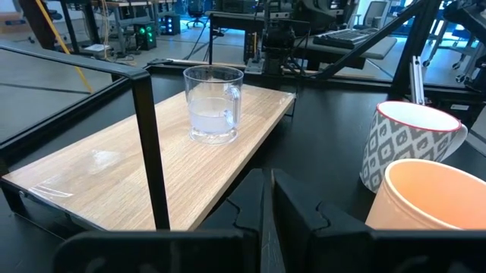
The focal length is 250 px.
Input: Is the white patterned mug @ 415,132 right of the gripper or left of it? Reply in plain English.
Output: Right, that's it.
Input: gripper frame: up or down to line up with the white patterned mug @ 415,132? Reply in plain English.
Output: Move down.
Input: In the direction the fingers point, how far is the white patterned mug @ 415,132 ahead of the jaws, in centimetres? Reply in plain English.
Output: I'd say 14.1 centimeters.
